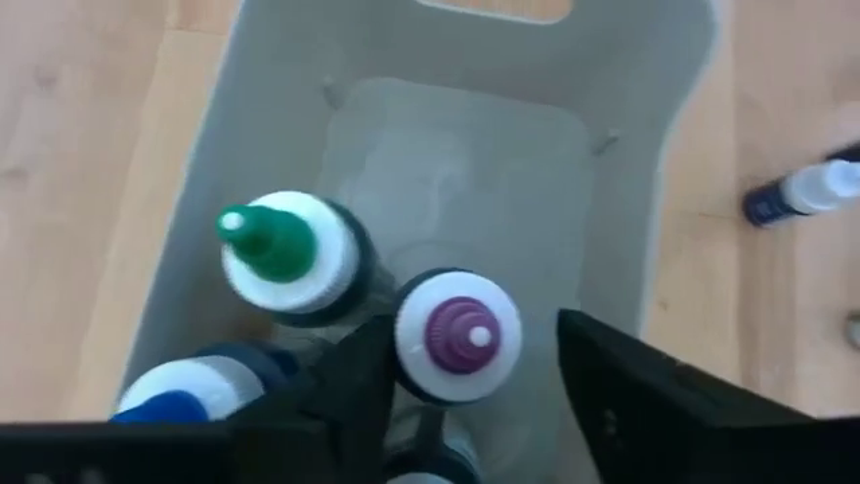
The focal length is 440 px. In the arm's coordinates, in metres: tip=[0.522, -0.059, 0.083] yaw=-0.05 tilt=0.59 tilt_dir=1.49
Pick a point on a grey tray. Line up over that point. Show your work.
Grey tray: pixel (405, 149)
Spot straight below the gripper: (473, 323)
Error right in the picture ≈ -0.022 m
Error up in the picture ≈ 0.084 m
Picture right, in the arm's axes = (cos(yaw), sin(yaw)) = (cos(-0.05), sin(-0.05)) = (0.999, -0.050)
Picture up, in the arm's axes = (-sin(yaw), cos(yaw)) = (0.050, 0.999)
Move = error right * picture right + error up * picture up = -0.022 * (0.999, -0.050) + 0.084 * (0.050, 0.999) = (-0.018, 0.085) m
Goal = tip + move = (0.522, -0.059) + (-0.018, 0.085) = (0.504, 0.026) m
Length of the move = sqrt((-0.018)^2 + 0.085^2) = 0.087 m
Already lined up (within 0.02 m)? 0.087 >= 0.02, so no
